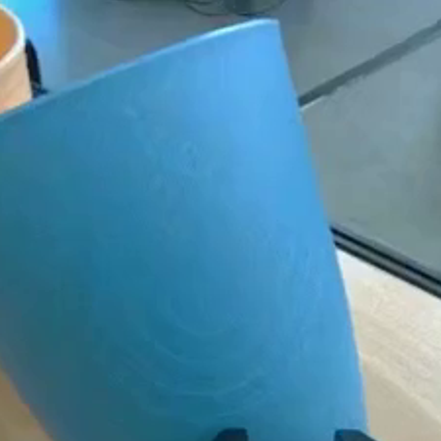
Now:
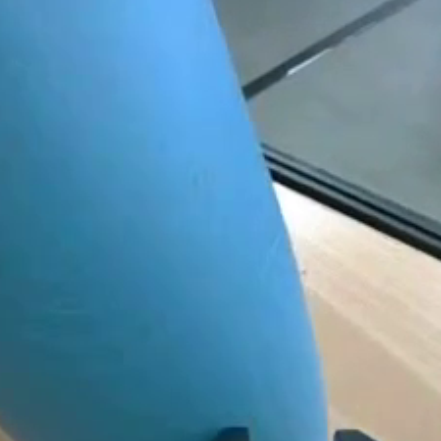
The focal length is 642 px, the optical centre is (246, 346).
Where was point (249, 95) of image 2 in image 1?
hidden
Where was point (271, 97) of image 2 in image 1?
hidden
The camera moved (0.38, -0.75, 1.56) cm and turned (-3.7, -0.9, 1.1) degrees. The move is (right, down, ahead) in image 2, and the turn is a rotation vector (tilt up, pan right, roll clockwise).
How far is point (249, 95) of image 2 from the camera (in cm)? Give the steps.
Same point in image 1: hidden, so can't triangulate
Estimated depth: about 223.6 cm
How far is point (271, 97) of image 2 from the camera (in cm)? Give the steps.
Same point in image 1: hidden, so can't triangulate
Estimated depth: about 223.7 cm
